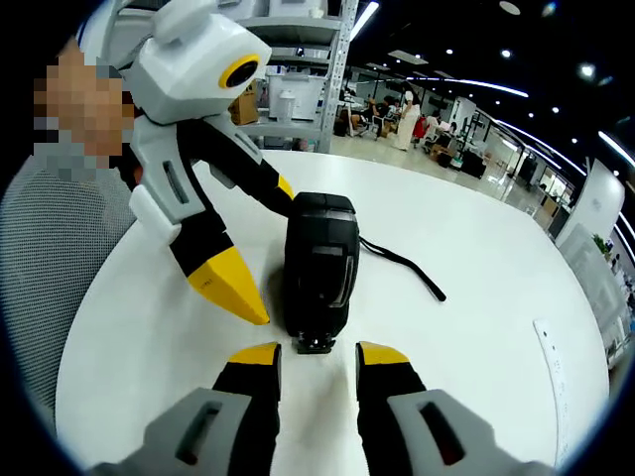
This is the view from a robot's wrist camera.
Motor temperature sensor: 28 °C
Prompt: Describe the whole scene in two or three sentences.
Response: A black object with a cord lies on a white table, with yellow-tipped gripper fingers around it. Another gripper with a white and grey body reaches in from the left. Behind the table are metal shelves holding boxes and a large open office with people and ceiling lights.

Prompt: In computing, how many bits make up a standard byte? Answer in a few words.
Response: Eight bits

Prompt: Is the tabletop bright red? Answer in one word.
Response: No

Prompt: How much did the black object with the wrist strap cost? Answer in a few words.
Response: Can't tell from the photo.

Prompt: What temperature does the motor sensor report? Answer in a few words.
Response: 28 °C

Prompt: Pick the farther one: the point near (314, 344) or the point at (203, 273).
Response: point near (314, 344)

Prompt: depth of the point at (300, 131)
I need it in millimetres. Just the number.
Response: 865

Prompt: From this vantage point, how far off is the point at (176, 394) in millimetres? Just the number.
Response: 94

